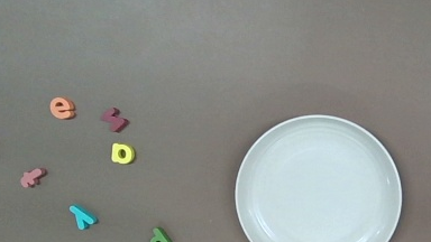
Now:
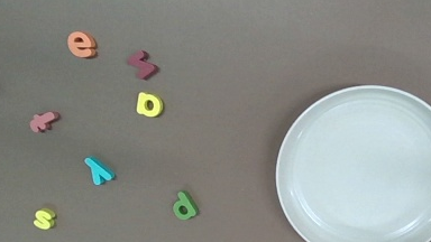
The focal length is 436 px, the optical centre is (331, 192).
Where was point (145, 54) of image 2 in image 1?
[116, 110]
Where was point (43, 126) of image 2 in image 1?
[32, 181]
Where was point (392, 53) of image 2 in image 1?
[326, 87]
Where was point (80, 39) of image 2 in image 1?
[60, 104]
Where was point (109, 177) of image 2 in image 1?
[92, 221]
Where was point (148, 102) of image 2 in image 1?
[121, 151]
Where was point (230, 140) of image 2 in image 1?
[195, 178]
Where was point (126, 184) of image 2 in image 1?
[107, 226]
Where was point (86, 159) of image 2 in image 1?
[71, 207]
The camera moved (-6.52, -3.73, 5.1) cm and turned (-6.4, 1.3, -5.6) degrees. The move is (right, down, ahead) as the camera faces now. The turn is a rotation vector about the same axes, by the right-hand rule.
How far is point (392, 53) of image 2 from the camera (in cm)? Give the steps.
Match in image 1: (326, 87)
Lens distortion: small
Corrected for the turn = (326, 87) rotated by (6.4, -1.3, 5.6) degrees = (329, 33)
Disparity in x = 329 - 392 = -63 px
Pixels from centre = 329 - 331 = -2 px
Depth = (focal length * move right - pixels from centre * move ahead) / disparity = (436 * (-6.52) - (-2) * 5.1) / (-63) = (-2842.72 - (-10.2)) / (-63) = -2832.52 / (-63) = 45.0 cm
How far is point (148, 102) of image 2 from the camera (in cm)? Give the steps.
Match in image 1: (121, 151)
Lens distortion: small
Corrected for the turn = (121, 151) rotated by (6.4, -1.3, 5.6) degrees = (112, 79)
Disparity in x = 112 - 148 = -36 px
Pixels from centre = 112 - 331 = -219 px
Depth = (focal length * move right - pixels from centre * move ahead) / disparity = (436 * (-6.52) - (-219) * 5.1) / (-36) = (-2842.72 - (-1116.9)) / (-36) = -1725.82 / (-36) = 47.9 cm
